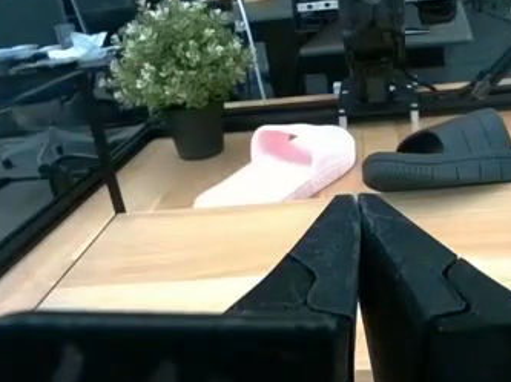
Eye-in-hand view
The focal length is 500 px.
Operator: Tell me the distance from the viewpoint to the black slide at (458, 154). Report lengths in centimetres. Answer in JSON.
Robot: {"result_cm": 44.1}
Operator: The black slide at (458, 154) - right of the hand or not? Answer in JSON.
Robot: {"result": true}
